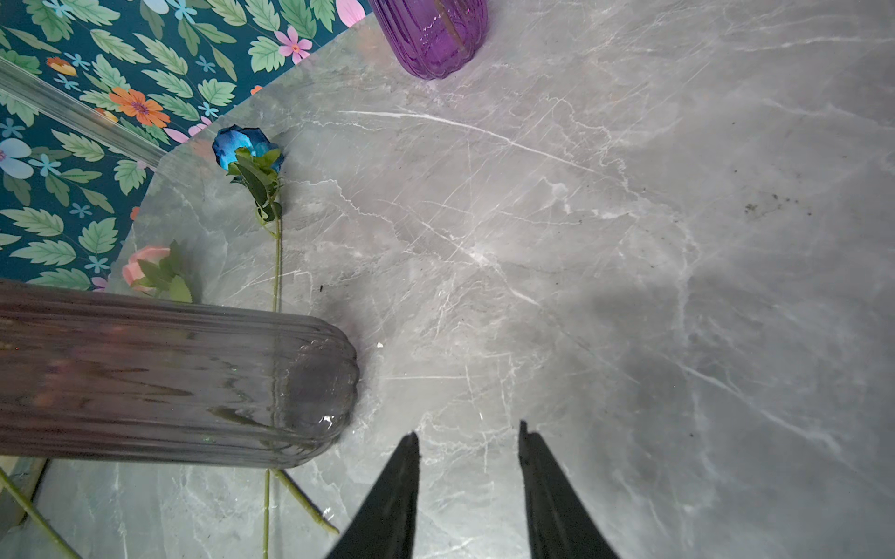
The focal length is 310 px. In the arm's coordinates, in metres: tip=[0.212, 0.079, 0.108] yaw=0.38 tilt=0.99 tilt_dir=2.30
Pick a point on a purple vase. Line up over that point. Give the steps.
Purple vase: pixel (433, 30)
Spot straight below the gripper: (549, 437)
Gap right in the image ≈ -0.061 m
Gap up in the image ≈ 0.335 m
Image right, in the arm's axes = (cos(yaw), sin(yaw)) = (cos(0.38), sin(0.38)) = (0.929, 0.371)
Image up, in the arm's axes = (-sin(yaw), cos(yaw)) = (-0.371, 0.929)
Move = gap right × image right + gap up × image up = -0.061 × (0.929, 0.371) + 0.335 × (-0.371, 0.929) = (-0.181, 0.289) m
Goal = tip + move = (0.212, 0.079) + (-0.181, 0.289) = (0.031, 0.368) m
Distance to move = √((-0.181)² + 0.289²) = 0.341 m
Lined up to begin with (within 0.02 m)? 0.341 ≥ 0.02, so no
